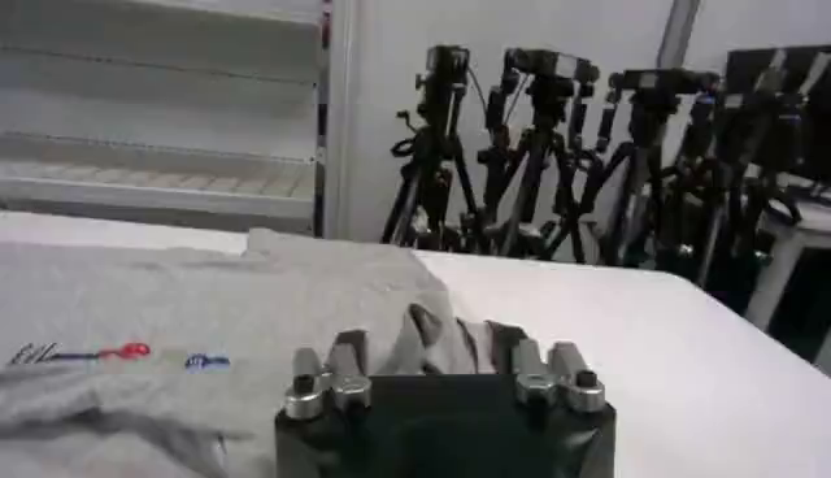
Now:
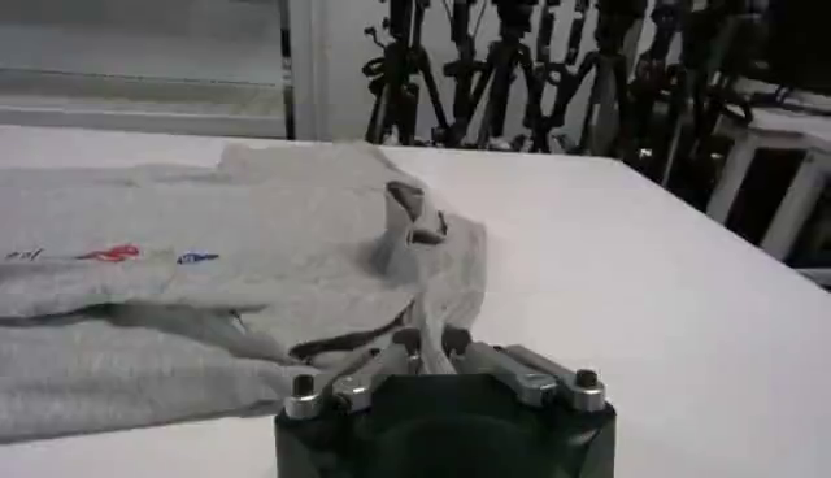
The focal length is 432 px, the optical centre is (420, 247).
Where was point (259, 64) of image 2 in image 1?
[290, 138]
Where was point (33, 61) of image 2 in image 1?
[69, 130]
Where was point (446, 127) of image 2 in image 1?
[476, 213]
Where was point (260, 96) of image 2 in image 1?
[289, 173]
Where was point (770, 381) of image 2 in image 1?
out of view
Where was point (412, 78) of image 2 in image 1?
[444, 164]
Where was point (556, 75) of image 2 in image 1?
[586, 162]
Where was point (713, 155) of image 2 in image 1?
[757, 253]
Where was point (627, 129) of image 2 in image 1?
[664, 221]
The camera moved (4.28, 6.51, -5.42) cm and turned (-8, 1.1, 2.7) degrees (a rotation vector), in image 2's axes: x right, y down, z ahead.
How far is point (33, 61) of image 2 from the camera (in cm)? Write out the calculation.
In image 1: (69, 130)
Lens distortion: small
Without the rotation = (69, 130) rotated by (8, -1.1, -2.7) degrees = (31, 78)
Shift in y = 78 - 61 = 17 px
Pixels from centre = 78 - 247 = -169 px
Depth = (focal length * move down - pixels from centre * move ahead) / shift = (432 * 6.51 - (-169) * (-5.42)) / 17 = (2812.32 - 915.98) / 17 = 1896.34 / 17 = 111.5 cm
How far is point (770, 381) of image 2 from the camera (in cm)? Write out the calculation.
In image 1: out of view, so can't triangulate
Estimated depth ~ 22.9 cm
